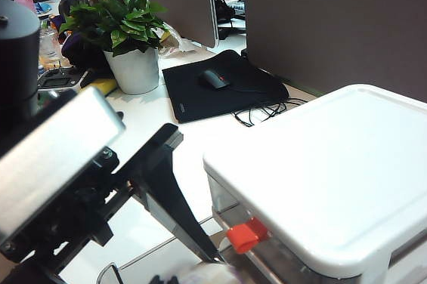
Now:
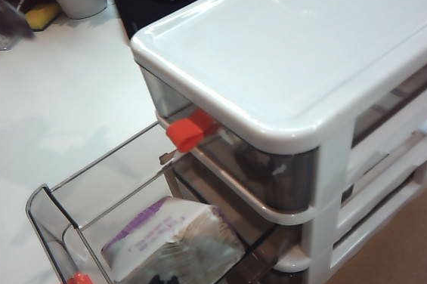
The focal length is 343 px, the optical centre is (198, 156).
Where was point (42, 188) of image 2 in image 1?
[111, 266]
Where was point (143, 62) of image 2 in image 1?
[211, 171]
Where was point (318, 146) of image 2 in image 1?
[360, 274]
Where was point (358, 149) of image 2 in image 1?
[394, 271]
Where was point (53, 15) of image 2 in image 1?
[109, 89]
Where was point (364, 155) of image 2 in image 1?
[398, 278]
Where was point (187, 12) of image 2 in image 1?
[248, 133]
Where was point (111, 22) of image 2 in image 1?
[160, 100]
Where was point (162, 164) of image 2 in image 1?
hidden
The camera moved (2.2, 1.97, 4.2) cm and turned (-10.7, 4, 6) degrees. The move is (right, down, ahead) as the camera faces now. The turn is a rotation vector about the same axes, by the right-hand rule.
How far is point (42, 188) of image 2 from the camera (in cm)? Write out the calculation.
Match in image 1: (111, 266)
Lens distortion: small
With the camera's turn undone = (111, 266) rotated by (10.7, -4, -6) degrees = (98, 209)
Parallax in x = 98 − 42 = 56 px
Pixels from centre = 98 − 198 = -100 px
Depth = (focal length × move right − pixels from centre × move ahead) / parallax = (343 × 2.2 − (-100) × 4.2) / 56 = (754.6 − (-420)) / 56 = 1174.6 / 56 = 21.0 cm
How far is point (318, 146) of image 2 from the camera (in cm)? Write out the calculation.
Match in image 1: (360, 274)
Lens distortion: small
With the camera's turn undone = (360, 274) rotated by (10.7, -4, -6) degrees = (333, 189)
Parallax in y = 189 − 146 = 43 px
Pixels from centre = 189 − 156 = 33 px
Depth = (focal length × move down − pixels from centre × move ahead) / parallax = (343 × 1.97 − 33 × 4.2) / 43 = (675.71 − 138.6) / 43 = 537.11 / 43 = 12.5 cm
